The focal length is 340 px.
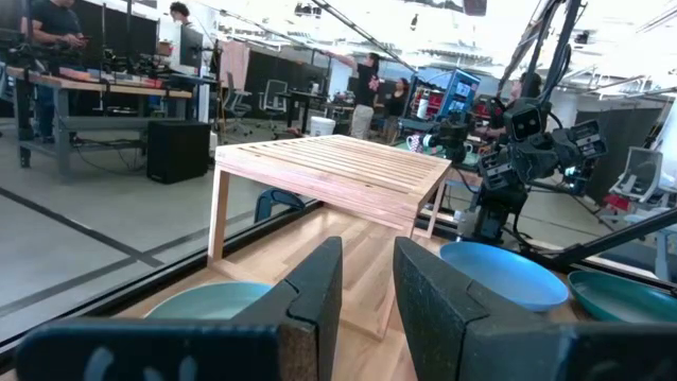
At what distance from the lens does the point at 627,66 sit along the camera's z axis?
177.16 inches

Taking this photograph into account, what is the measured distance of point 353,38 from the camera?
16.377 feet

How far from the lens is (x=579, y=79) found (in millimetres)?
4740

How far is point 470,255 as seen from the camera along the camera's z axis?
0.64 meters

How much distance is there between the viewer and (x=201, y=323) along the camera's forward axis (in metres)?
0.04

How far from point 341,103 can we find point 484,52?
6.806ft

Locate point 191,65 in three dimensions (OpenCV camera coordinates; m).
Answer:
(-1.787, -1.523, 4.178)

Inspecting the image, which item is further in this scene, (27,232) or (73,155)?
(73,155)

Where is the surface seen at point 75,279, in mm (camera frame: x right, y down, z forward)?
(-1349, 458, 1752)

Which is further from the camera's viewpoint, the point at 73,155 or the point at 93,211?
the point at 73,155

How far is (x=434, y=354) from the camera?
0.07 metres

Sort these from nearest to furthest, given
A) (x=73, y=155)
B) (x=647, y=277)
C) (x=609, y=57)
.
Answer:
(x=647, y=277) < (x=73, y=155) < (x=609, y=57)

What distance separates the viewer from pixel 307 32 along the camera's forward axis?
16.585 ft

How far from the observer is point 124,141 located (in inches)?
142.18

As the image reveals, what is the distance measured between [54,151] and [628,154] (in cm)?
647.6

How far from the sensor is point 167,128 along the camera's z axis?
3.27m

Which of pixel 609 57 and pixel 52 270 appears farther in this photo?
pixel 609 57

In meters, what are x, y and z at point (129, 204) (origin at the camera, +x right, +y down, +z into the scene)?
(-1.691, 0.112, 2.777)

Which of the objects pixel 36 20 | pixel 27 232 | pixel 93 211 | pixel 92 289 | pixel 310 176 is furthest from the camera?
pixel 36 20

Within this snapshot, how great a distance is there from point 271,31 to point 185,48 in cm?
138.7

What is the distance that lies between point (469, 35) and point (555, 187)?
354.4cm

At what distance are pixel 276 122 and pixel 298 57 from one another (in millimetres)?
1073

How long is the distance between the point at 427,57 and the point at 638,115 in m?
2.90
